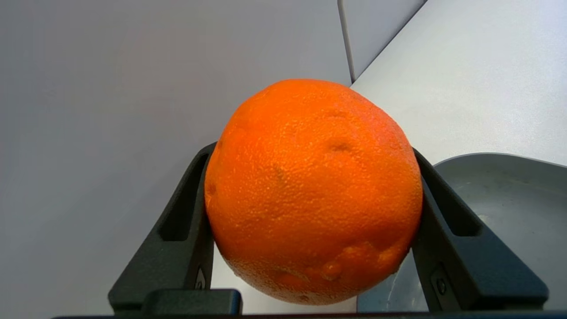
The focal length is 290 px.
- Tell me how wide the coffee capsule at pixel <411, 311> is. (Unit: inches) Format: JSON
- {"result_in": null}
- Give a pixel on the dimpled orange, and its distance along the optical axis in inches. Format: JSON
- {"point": [312, 190], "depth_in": 2.7}
